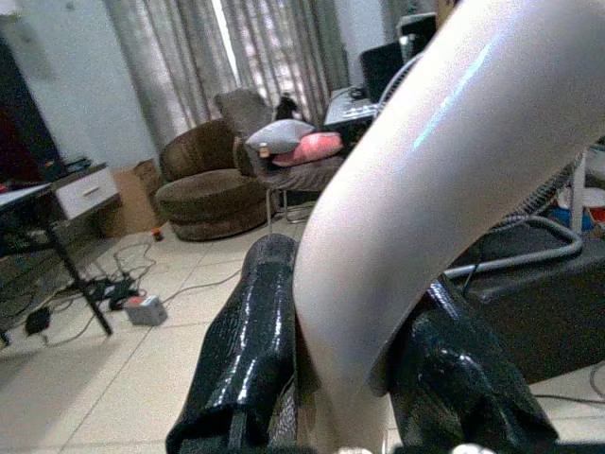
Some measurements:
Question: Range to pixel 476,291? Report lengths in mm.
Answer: 820 millimetres from the camera.

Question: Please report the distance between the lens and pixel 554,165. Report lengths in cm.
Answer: Around 6.8 centimetres.

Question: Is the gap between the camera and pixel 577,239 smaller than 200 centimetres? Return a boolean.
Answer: true

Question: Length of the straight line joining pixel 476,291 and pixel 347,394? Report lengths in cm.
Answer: About 84.7 centimetres, straight-line.

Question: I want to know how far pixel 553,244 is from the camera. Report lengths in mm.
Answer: Estimated at 889 millimetres.

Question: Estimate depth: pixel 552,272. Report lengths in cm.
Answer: 82.6 centimetres or so.

